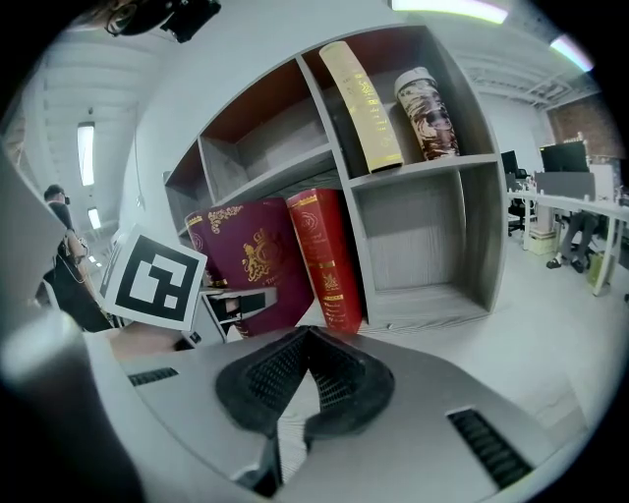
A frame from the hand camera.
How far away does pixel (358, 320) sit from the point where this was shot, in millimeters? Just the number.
277
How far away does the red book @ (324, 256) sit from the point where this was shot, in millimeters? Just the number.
214
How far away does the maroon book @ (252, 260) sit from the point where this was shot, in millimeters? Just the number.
196
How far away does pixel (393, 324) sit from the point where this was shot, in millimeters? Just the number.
258
